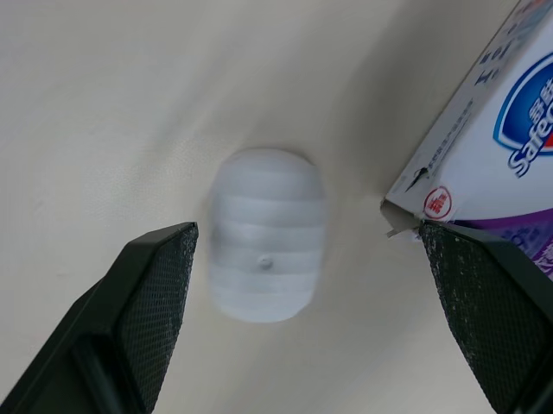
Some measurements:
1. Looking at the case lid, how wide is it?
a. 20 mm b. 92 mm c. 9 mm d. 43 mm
d. 43 mm
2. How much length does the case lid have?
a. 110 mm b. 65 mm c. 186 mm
b. 65 mm
